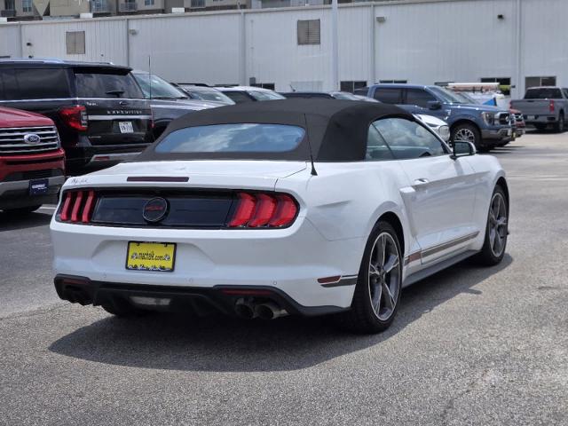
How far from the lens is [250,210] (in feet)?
16.7

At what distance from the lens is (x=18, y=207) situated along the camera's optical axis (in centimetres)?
1098

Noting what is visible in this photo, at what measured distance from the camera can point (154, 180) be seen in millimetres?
5289

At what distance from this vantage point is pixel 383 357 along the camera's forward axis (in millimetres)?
5227

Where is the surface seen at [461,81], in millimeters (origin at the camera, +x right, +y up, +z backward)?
(8571, 6348, -44188)

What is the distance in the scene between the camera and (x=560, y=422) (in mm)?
4152

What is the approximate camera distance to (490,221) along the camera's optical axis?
796cm

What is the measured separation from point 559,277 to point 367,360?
2.90 metres

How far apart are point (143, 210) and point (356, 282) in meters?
1.32

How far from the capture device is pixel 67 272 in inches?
218

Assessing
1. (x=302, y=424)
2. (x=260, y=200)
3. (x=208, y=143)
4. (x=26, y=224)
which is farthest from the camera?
(x=26, y=224)

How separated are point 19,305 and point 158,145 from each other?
160 cm

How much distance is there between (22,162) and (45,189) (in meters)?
0.43

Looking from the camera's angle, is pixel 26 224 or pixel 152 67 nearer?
pixel 26 224

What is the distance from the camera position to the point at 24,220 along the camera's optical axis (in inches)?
456

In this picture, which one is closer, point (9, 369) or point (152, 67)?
point (9, 369)

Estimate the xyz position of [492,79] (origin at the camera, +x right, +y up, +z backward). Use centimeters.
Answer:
(993, 637, -4378)

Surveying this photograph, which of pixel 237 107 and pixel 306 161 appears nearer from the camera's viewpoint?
pixel 306 161

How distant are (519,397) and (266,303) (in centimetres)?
145

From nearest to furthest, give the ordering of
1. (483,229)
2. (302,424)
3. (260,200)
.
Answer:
(302,424), (260,200), (483,229)

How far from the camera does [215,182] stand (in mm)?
5148

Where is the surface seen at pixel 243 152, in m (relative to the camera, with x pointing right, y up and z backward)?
(-0.26, 0.39, -5.85)

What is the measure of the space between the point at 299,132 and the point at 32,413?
8.20 ft
